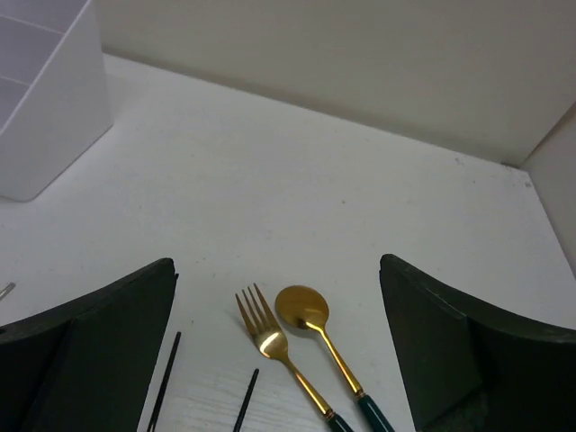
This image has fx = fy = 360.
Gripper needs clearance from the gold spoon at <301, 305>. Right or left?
left
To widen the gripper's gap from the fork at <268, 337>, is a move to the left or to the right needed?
right
